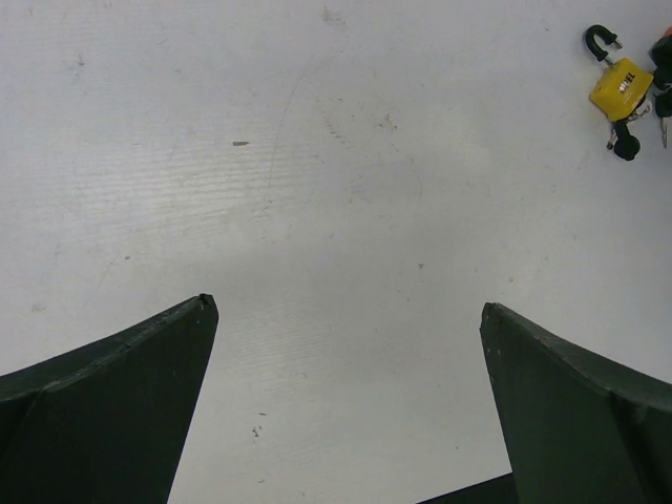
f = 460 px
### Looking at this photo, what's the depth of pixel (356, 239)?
approximately 39.3 cm

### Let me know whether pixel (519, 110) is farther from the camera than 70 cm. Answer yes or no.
no

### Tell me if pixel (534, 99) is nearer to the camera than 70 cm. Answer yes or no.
yes

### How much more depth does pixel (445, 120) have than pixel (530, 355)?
approximately 30.1 cm

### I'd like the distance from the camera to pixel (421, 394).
approximately 41.4 cm

